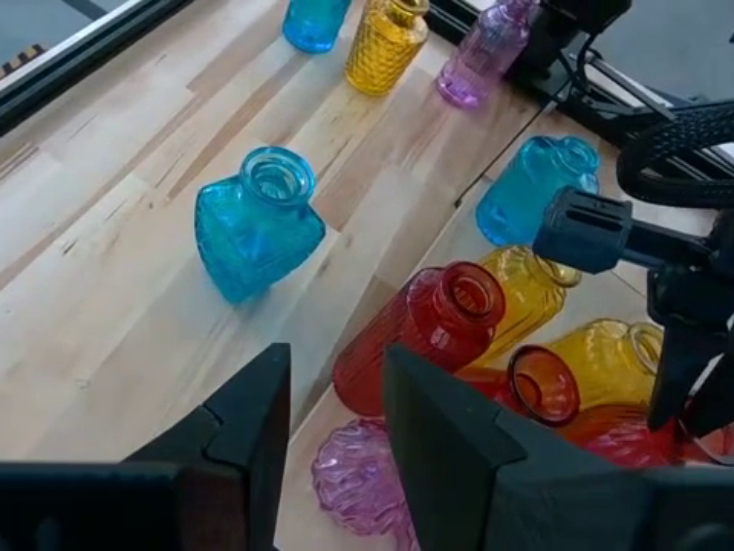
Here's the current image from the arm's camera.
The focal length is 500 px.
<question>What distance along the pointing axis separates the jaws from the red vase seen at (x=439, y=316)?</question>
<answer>12.2 centimeters.</answer>
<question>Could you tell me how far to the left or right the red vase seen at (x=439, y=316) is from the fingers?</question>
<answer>Right by 5.7 centimeters.</answer>
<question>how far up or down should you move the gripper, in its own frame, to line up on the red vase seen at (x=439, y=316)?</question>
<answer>Down by 4.2 centimeters.</answer>
